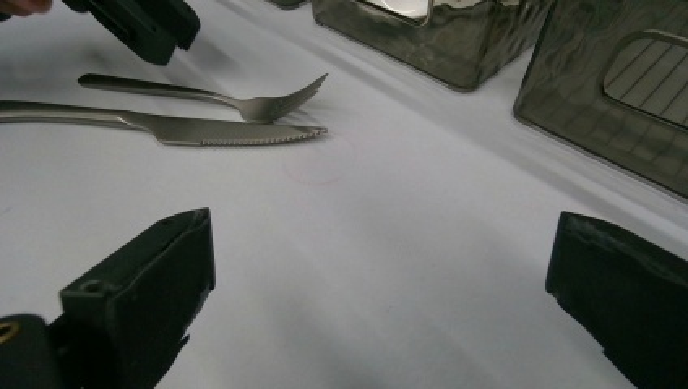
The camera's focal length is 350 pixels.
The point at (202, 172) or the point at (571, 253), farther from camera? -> The point at (202, 172).
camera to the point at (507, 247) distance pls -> Approx. 14.7 cm.
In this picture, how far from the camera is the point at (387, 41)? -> Approx. 23.4 cm.
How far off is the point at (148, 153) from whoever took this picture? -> Approx. 20.0 cm.
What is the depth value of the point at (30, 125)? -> Approx. 22.4 cm.
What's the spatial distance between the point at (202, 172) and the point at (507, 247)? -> Approx. 15.3 cm.
